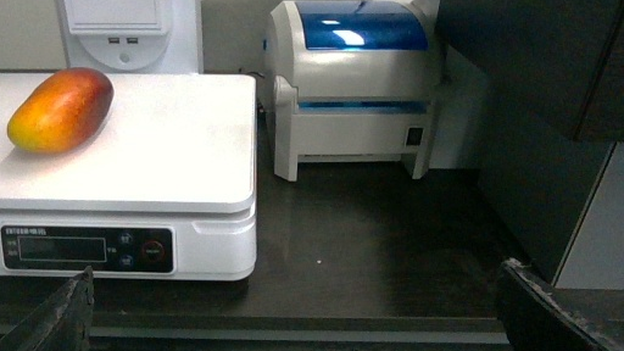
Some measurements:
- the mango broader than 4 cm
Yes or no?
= yes
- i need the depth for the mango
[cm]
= 40.3
